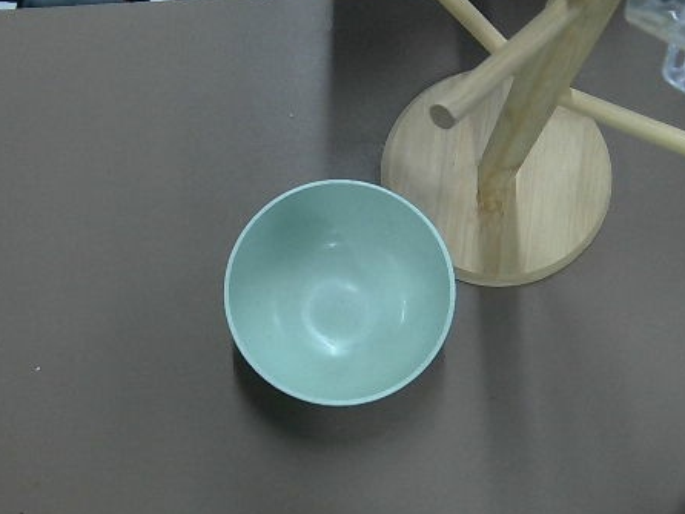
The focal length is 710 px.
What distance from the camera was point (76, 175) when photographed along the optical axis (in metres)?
0.502

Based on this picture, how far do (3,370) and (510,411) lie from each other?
0.336 m

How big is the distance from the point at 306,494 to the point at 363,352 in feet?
0.317

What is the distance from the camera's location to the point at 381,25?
1.718ft

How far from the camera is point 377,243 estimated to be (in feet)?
1.501

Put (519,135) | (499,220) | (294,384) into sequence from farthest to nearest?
1. (499,220)
2. (294,384)
3. (519,135)

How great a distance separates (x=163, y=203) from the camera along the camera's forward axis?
49.5 centimetres

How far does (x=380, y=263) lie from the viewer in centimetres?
46.2

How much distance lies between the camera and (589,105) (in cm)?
34.4

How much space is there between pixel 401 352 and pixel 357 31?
0.790ft

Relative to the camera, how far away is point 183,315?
474 mm

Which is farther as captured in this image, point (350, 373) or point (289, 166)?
point (289, 166)

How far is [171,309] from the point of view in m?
0.476

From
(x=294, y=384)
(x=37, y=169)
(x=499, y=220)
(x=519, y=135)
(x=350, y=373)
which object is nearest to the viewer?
(x=519, y=135)

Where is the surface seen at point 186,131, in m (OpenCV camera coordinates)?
(-0.112, -0.090, 0.507)

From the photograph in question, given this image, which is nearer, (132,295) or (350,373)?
(350,373)

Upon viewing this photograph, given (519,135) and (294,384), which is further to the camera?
(294,384)

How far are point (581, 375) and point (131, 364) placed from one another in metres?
0.293

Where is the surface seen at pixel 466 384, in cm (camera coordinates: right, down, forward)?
(7.9, 8.2, 45.8)

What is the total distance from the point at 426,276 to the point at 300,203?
9.0 cm

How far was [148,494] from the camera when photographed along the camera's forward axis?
1.463 ft

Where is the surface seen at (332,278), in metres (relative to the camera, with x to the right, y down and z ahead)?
(-0.007, 0.014, 0.468)

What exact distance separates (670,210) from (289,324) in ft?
0.868
